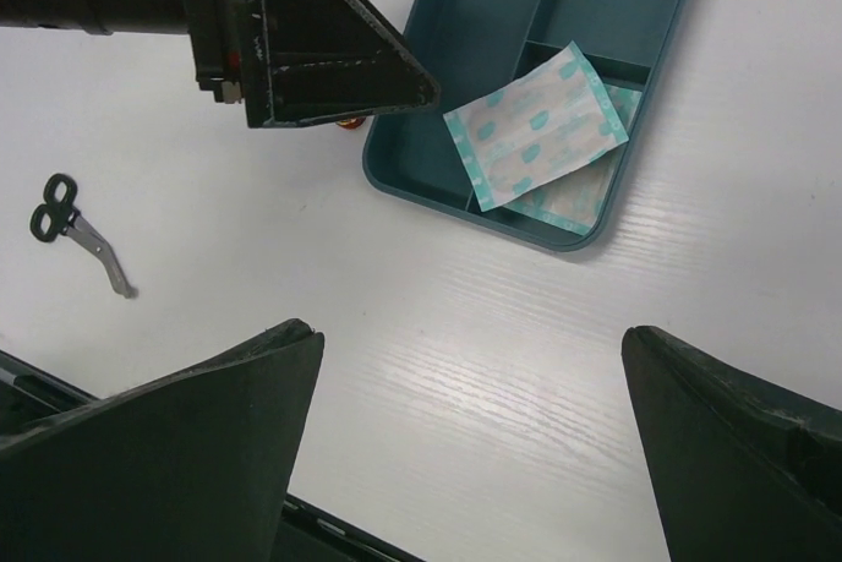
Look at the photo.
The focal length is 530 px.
1. Not the pixel distance, the real one: how far is the scissors near 56,219 from the dark divided tray near 492,22?
About 41.7cm apart.
2. Width across the teal-printed plaster packet near 531,132, please.
It's about 6.0cm across.
3. Check the length of the teal-printed plaster packet near 531,132.
It measures roughly 8.7cm.
4. Is it the teal-printed plaster packet near 531,132 or the scissors near 56,219 that's farther from the camera?
The scissors, by depth.
5. How far away from the viewer does the dark divided tray near 492,22 sit?
About 33.3cm from the camera.
